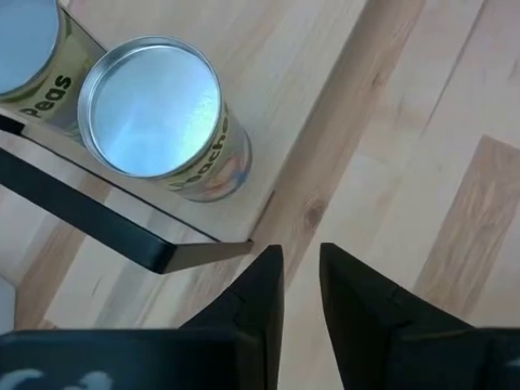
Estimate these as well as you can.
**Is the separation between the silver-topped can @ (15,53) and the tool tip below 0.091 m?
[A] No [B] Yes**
[A]

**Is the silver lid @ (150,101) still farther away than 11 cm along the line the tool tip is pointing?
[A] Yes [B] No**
[B]

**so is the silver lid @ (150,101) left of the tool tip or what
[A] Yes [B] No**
[A]

